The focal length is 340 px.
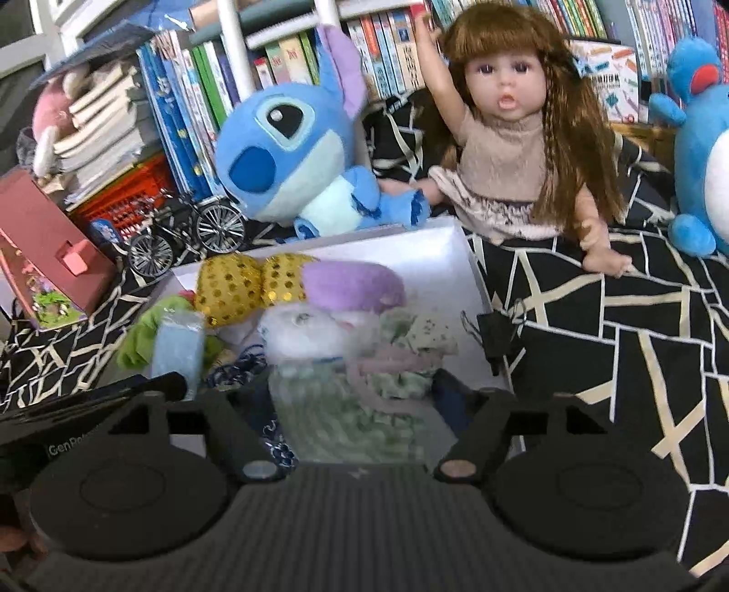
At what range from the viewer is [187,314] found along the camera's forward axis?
0.715ft

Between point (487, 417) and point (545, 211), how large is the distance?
247mm

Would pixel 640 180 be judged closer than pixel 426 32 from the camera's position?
No

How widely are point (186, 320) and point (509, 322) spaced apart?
0.211 metres

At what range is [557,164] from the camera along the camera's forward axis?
0.236 meters

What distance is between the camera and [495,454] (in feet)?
0.200

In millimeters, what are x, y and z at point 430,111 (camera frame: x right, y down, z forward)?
(70, -177, 300)

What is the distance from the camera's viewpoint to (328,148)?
264 mm

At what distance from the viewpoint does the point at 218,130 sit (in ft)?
1.211

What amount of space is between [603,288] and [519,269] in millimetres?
75

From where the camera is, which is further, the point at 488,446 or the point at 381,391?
the point at 381,391

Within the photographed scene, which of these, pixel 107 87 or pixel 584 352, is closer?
pixel 584 352

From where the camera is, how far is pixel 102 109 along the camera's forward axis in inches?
12.43

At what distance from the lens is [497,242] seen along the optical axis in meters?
0.288

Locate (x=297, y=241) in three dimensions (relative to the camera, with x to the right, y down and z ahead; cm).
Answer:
(-6.1, -4.8, 32.8)

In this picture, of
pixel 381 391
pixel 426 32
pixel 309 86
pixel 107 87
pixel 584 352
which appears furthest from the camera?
pixel 107 87

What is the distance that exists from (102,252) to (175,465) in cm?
54.2

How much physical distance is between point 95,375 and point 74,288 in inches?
6.98

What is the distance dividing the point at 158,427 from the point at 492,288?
242mm

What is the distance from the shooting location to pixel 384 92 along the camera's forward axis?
0.338 m

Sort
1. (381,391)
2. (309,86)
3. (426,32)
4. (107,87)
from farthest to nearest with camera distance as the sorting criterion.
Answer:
(107,87) > (309,86) > (426,32) > (381,391)

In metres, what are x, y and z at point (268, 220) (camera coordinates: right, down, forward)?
(-0.088, -0.068, 0.316)

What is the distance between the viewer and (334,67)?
263 millimetres
